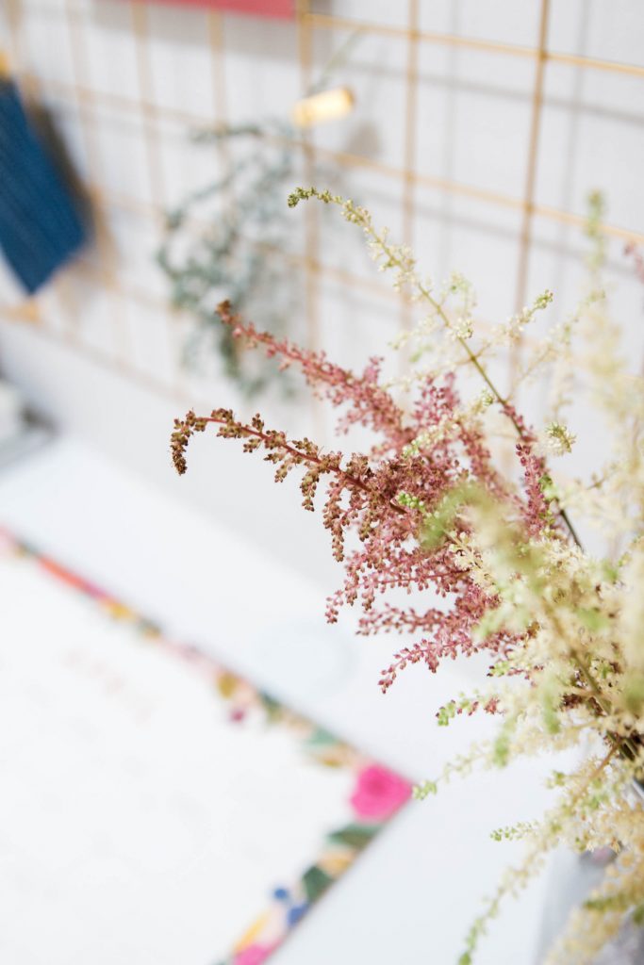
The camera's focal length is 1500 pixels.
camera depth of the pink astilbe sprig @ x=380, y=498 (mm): 412
